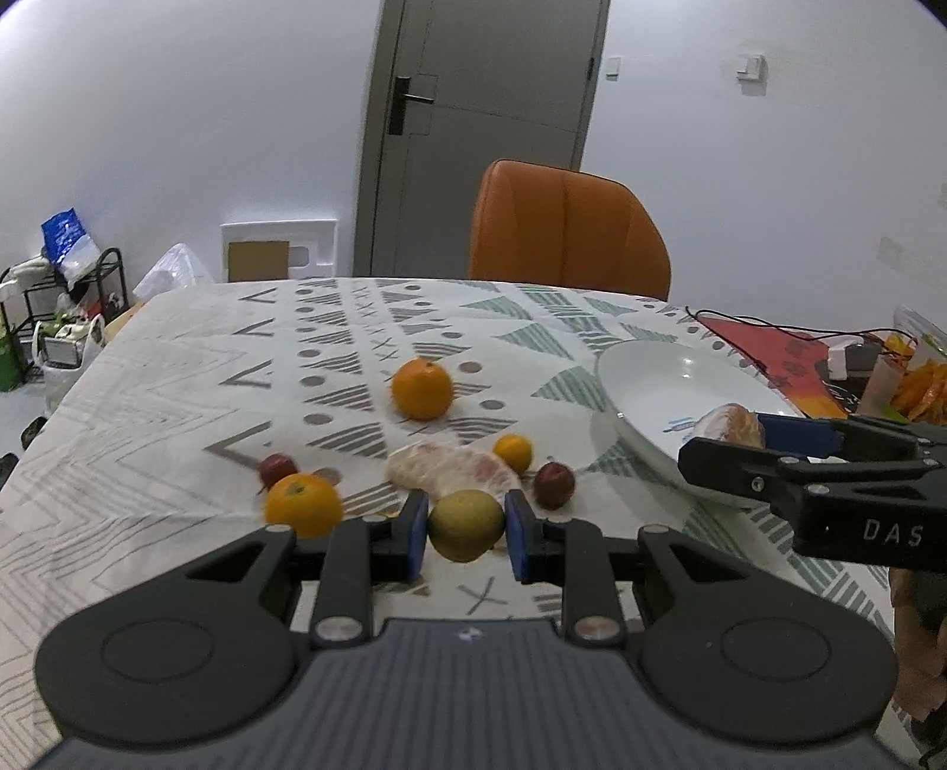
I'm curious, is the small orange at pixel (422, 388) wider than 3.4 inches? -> no
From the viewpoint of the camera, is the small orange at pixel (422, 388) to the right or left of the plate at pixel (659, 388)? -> left
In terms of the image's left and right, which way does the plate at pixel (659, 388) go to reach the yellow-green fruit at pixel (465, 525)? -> left
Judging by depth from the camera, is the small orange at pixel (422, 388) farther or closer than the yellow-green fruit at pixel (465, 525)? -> farther
